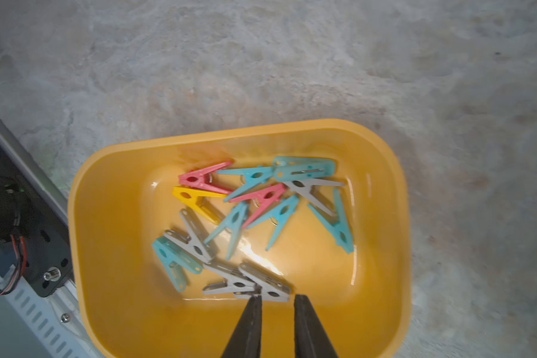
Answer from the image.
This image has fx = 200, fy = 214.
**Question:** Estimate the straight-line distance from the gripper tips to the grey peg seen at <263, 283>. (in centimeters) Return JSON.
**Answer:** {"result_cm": 10.9}

